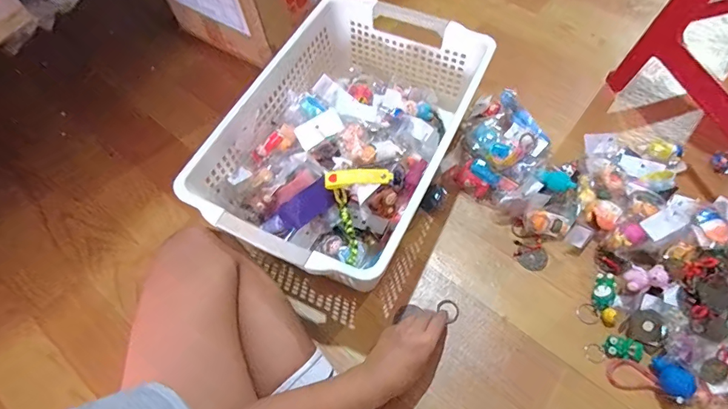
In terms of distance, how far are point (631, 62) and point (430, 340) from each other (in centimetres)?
57.5

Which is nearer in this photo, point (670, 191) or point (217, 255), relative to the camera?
point (217, 255)

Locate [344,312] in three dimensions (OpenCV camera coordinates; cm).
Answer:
(-2.7, 14.9, 58.4)

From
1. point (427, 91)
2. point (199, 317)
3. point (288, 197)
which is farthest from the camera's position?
point (427, 91)

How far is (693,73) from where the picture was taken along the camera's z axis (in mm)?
599

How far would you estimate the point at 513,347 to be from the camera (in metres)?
0.55

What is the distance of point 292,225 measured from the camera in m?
0.58

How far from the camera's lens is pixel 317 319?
0.58 m

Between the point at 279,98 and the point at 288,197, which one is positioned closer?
the point at 288,197

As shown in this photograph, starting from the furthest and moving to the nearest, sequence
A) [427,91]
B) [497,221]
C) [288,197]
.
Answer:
[427,91], [497,221], [288,197]

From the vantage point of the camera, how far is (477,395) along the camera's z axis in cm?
52.3

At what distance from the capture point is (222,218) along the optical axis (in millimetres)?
509

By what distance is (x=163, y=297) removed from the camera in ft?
1.57

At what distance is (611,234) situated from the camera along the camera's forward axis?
0.59 metres

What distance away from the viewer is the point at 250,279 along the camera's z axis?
504 mm

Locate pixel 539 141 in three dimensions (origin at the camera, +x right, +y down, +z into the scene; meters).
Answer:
(0.259, -0.093, 0.628)

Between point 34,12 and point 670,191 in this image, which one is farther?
point 670,191

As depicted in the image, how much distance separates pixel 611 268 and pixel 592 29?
499 mm

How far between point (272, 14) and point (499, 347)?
62.6 centimetres

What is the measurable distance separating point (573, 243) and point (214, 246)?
1.568 feet

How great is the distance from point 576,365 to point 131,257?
0.64m

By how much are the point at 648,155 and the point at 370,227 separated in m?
0.45

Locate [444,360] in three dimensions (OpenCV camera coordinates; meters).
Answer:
(0.104, 0.201, 0.545)
